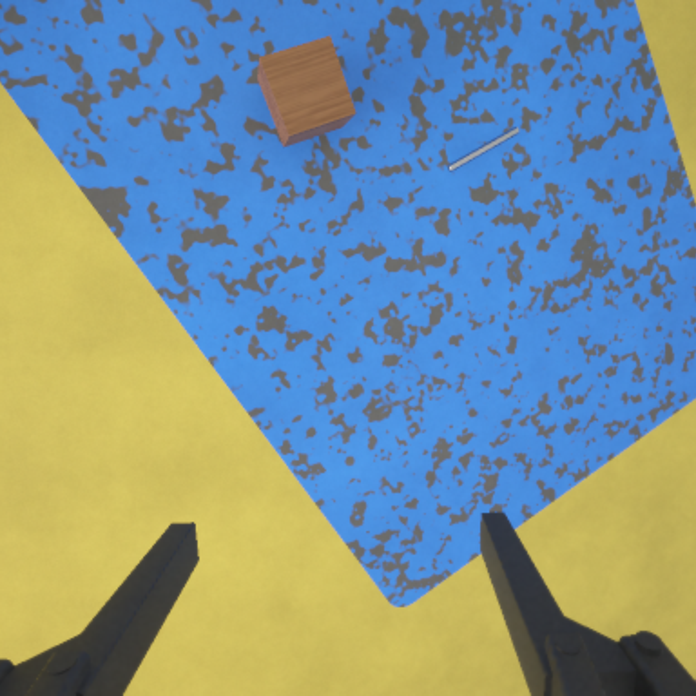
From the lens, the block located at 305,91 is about 19.9cm away.
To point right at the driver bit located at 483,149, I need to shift 6.6cm right and 13.0cm up.
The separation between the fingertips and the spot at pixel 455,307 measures 15.9cm.
